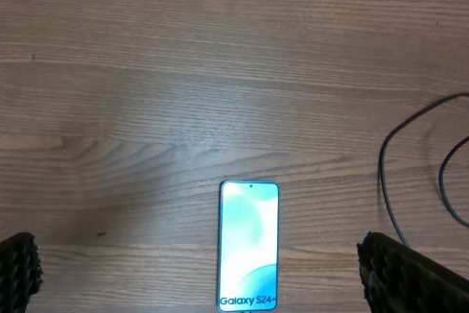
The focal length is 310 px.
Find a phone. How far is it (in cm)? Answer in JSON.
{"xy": [248, 197], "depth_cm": 38.3}
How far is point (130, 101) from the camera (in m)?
0.376
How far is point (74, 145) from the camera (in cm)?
36.3
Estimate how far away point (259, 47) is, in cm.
40.7
